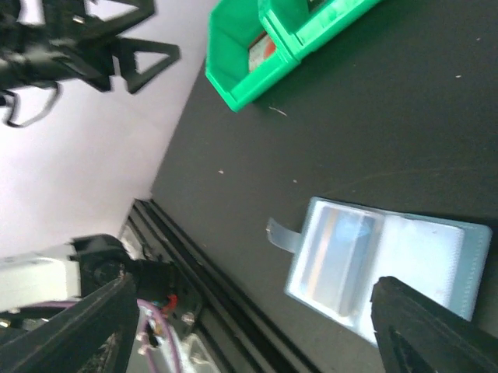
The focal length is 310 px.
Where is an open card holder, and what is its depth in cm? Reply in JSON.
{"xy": [432, 257], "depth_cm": 20.8}
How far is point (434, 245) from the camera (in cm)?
20.9
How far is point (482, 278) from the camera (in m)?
0.197
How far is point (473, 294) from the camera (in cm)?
19.1
